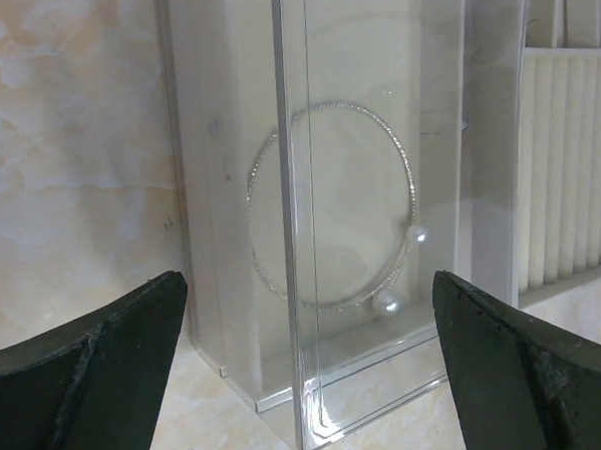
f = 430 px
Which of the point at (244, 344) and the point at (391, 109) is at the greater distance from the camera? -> The point at (391, 109) is farther.
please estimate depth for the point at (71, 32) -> 0.182 m.
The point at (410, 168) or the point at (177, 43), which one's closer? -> the point at (177, 43)
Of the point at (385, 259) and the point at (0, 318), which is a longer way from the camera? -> The point at (385, 259) is more distant.
